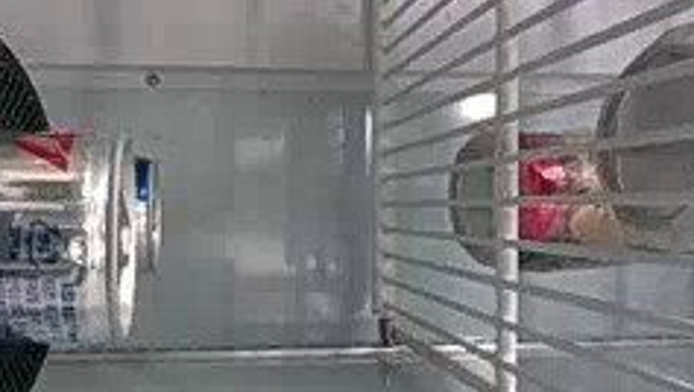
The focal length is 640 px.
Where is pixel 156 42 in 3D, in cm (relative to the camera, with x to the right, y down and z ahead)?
(-12.5, -10.1, 40.9)

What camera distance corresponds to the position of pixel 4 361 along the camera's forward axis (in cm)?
13.9

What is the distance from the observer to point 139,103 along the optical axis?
0.407m

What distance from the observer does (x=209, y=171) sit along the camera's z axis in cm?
41.7

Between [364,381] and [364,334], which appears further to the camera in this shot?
[364,334]

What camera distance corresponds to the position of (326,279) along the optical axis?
43.3 cm

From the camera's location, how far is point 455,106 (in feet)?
1.502

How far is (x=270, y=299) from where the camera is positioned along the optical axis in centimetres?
42.3

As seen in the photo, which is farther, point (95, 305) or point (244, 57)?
point (244, 57)

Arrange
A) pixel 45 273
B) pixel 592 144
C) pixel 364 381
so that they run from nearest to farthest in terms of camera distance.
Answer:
pixel 45 273 < pixel 592 144 < pixel 364 381

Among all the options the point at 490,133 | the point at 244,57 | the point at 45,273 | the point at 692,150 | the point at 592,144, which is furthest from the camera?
the point at 244,57

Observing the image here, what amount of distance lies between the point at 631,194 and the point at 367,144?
0.841ft

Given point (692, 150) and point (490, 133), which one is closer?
point (692, 150)

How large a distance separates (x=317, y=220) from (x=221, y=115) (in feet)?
0.315

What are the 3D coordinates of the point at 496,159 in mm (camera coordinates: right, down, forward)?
(61, -15, 278)

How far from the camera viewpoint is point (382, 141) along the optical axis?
429mm

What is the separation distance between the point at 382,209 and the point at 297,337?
0.104m

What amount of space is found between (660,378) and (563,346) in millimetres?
51

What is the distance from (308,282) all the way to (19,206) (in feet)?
1.012

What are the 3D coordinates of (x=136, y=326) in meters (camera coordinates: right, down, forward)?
(-0.139, 0.086, 0.402)

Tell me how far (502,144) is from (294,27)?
205 millimetres

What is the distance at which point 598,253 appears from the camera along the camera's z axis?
0.211m

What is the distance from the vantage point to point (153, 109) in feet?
1.341
